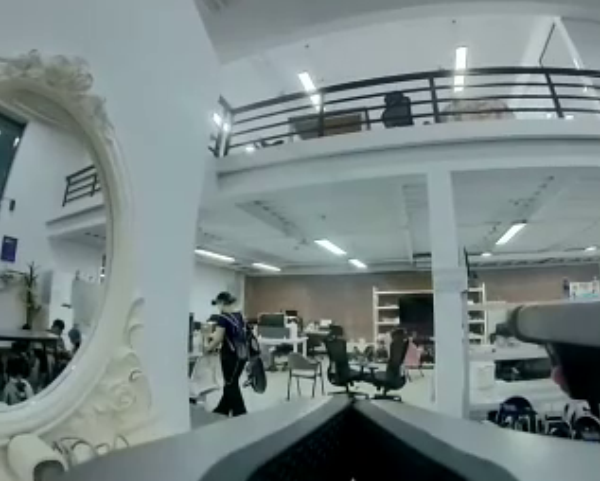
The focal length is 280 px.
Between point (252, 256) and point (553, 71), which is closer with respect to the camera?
point (553, 71)

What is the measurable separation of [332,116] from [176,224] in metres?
2.876

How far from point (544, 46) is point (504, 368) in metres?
4.888

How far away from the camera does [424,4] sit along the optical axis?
2.895 metres

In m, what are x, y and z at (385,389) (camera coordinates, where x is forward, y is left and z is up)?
(3.431, -1.093, -2.018)

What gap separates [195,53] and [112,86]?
41.2 cm

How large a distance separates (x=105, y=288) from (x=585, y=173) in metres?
3.804

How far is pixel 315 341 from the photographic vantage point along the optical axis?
5430mm

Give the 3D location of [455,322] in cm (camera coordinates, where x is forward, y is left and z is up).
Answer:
(204.8, -125.5, -68.3)

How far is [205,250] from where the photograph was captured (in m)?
5.171

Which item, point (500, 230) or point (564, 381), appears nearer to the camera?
point (564, 381)

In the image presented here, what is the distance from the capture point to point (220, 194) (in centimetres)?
330.9

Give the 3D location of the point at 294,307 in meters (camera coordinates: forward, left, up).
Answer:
(5.866, 0.138, -1.395)

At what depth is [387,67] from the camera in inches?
171.53

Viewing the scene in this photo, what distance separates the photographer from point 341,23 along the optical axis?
138.11 inches

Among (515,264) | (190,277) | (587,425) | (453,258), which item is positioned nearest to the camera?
(190,277)

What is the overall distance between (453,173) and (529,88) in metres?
1.710

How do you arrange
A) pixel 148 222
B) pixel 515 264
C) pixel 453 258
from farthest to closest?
pixel 515 264, pixel 453 258, pixel 148 222

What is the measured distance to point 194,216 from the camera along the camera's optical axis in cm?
92.6

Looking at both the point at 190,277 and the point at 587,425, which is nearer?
the point at 190,277

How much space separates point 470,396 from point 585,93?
3725 mm

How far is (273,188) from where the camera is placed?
3060 millimetres

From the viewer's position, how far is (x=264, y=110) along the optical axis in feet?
12.185
